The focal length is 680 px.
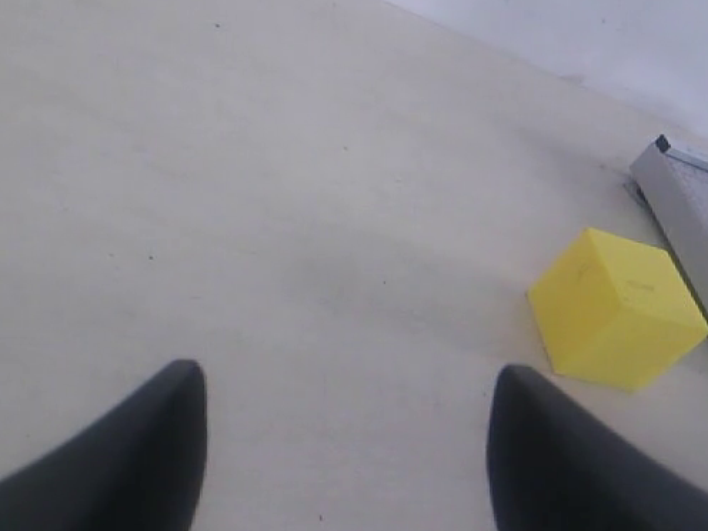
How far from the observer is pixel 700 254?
51.0 cm

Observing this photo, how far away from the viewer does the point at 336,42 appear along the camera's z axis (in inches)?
21.44

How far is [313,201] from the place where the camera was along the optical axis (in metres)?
0.401

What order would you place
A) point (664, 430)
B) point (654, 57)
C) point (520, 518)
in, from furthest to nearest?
point (654, 57) → point (664, 430) → point (520, 518)

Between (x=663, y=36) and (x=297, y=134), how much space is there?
436 millimetres

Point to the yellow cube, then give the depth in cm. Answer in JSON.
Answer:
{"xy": [614, 310], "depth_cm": 35.4}

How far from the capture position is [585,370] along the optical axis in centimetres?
38.7

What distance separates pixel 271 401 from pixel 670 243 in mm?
390

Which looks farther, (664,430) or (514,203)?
(514,203)

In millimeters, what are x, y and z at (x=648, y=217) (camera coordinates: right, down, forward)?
(242, -39, 569)

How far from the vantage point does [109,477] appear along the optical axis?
77 millimetres

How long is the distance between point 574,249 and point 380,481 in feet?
0.597

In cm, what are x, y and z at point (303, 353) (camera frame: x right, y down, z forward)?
(-2.4, 4.1, 32.4)

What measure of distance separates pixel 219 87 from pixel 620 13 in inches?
16.68

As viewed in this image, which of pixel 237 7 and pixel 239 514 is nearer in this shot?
pixel 239 514

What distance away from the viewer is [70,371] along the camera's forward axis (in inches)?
10.63

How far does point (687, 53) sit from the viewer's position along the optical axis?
0.690 metres

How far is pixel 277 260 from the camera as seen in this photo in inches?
14.02
